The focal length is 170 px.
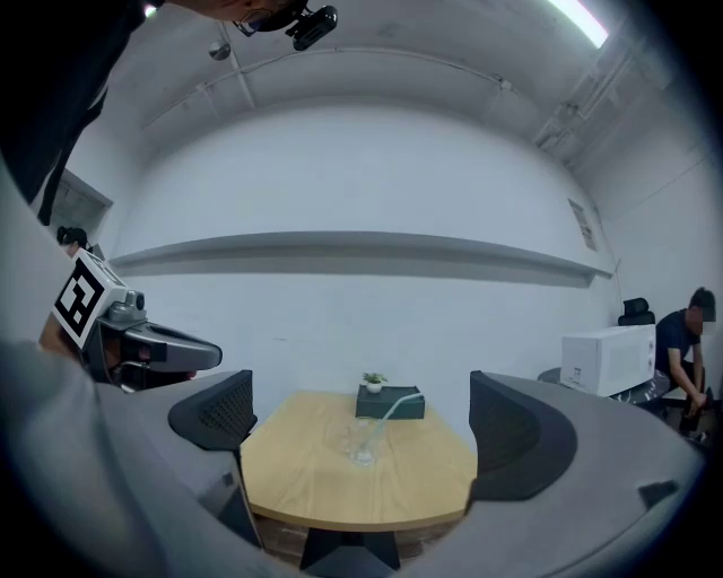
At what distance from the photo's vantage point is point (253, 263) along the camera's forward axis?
852 millimetres

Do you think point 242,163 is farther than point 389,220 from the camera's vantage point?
Yes

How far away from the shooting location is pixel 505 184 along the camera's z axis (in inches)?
34.48

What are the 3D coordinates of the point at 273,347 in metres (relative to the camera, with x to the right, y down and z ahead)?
(-0.437, 0.290, 0.768)

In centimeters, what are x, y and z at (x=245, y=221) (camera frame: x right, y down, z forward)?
(-58.8, -33.9, 73.2)

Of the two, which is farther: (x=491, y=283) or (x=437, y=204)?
(x=491, y=283)

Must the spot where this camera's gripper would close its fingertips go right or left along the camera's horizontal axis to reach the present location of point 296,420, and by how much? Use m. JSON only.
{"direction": "left", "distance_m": 0.213}

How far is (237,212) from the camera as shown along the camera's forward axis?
29.33 inches

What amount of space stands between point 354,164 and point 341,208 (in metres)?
0.334

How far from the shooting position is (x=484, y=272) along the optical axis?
88.9cm

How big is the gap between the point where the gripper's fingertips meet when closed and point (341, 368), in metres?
0.734

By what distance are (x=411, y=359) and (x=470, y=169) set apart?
1.233 metres

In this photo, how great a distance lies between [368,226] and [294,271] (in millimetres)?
443

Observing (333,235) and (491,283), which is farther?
(491,283)

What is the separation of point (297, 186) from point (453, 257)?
3.085 feet

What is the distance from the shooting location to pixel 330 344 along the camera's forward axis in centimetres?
78.1

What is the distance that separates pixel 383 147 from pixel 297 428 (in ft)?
4.724

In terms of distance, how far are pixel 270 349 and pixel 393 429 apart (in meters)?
0.656

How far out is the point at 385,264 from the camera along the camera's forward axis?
876 mm

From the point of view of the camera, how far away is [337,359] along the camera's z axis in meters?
0.767

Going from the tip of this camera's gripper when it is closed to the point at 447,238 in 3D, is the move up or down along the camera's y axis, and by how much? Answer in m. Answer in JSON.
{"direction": "up", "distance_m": 0.296}

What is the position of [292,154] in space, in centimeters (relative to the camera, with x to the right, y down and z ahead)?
(-43.3, -83.5, 84.9)

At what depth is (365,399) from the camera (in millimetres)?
553

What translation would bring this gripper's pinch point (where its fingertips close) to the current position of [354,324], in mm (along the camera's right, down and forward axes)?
(-31, 118, 699)

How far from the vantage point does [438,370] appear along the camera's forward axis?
765mm
